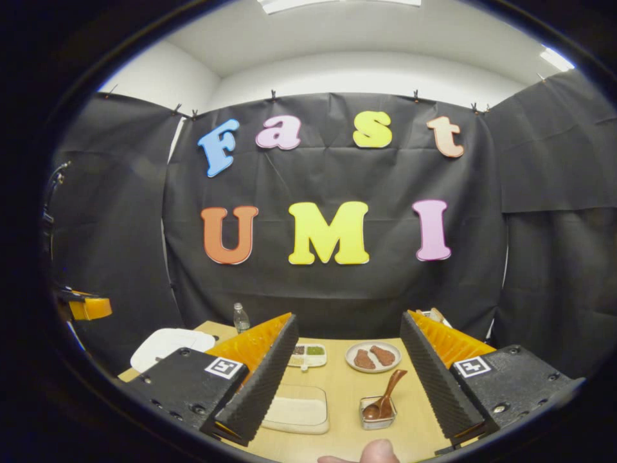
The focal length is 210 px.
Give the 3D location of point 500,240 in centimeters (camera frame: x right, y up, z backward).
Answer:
(96.9, -4.6, -71.2)

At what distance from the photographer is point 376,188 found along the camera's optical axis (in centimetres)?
89.8

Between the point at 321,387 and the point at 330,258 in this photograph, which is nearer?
the point at 321,387

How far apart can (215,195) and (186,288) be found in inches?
23.44

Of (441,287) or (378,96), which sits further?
(378,96)

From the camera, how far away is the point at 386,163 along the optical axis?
897mm

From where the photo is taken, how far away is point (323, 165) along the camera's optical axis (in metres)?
0.943

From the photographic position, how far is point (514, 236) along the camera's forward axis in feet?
2.079

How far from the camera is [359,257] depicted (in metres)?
0.872

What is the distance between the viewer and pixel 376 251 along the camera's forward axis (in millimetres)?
860

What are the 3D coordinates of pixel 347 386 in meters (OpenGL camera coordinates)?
(0.087, -0.537, -0.449)

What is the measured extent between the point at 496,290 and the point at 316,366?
3.218 ft

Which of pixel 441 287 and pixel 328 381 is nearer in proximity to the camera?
pixel 328 381

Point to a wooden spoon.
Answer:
(387, 392)

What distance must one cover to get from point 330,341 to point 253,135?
3.952ft

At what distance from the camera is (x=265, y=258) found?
0.935m

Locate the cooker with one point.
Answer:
[169,341]

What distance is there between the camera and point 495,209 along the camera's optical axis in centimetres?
73.5

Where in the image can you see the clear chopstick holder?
(376, 415)

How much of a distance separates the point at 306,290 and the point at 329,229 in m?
0.327
